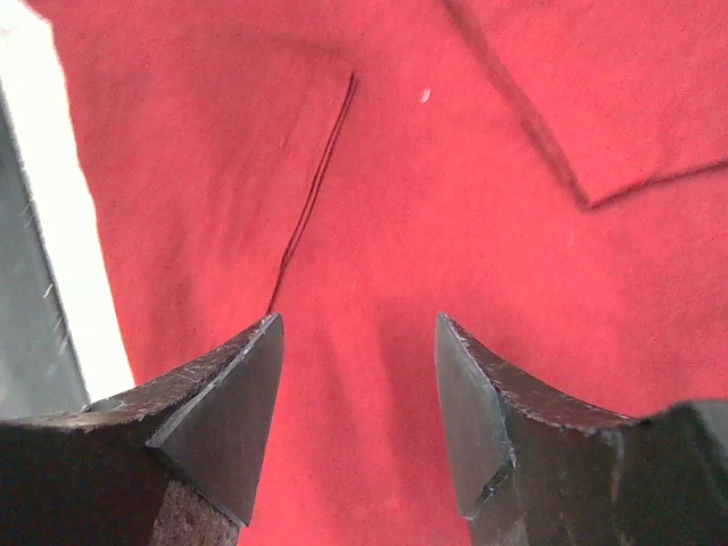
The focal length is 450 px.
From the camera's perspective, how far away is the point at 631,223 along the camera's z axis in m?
0.184

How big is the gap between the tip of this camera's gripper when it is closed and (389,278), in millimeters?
63

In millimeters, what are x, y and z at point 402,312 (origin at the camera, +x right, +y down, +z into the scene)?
(14, 19, 209)

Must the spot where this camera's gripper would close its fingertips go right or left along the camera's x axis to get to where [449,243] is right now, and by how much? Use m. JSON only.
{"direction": "right", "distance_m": 0.040}

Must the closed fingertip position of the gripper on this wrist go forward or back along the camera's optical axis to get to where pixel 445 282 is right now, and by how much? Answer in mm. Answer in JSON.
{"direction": "forward", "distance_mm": 54}

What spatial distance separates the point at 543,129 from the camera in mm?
185

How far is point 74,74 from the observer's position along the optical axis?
0.754 ft

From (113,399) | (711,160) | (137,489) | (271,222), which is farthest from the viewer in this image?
(271,222)

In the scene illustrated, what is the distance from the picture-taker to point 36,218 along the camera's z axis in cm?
25.2

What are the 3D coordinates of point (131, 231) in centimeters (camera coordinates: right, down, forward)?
(-12.4, -2.0, 22.9)

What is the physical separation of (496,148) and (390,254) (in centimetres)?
6.6

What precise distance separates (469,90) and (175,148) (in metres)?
0.145

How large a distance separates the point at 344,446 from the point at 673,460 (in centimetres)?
20.3

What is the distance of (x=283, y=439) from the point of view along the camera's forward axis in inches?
9.02

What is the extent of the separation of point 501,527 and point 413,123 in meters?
0.166

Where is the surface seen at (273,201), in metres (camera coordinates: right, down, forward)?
(-0.048, -0.033, 0.216)

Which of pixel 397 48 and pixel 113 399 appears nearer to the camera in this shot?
pixel 113 399

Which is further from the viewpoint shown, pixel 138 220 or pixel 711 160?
pixel 138 220

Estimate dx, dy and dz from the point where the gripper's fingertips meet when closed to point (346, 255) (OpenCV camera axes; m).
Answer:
(-0.007, -0.026, 0.063)

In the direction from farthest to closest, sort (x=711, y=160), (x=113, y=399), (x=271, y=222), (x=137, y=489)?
(x=271, y=222)
(x=711, y=160)
(x=113, y=399)
(x=137, y=489)

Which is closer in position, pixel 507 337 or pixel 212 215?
pixel 507 337

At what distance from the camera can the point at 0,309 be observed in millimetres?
259

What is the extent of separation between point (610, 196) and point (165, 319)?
0.714 ft

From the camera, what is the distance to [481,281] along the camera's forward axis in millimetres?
200

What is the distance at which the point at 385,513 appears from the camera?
220mm

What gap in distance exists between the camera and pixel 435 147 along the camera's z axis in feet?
0.652
